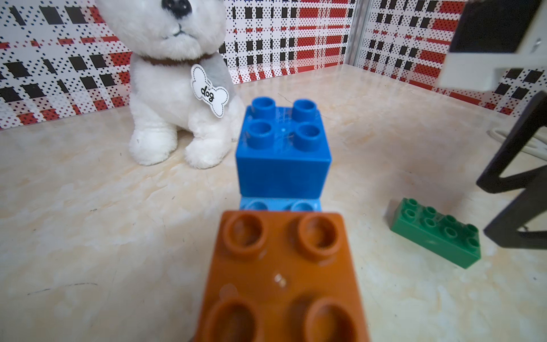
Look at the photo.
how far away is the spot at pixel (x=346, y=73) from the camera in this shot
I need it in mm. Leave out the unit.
592

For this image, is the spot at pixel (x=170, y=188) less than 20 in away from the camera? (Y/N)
Y

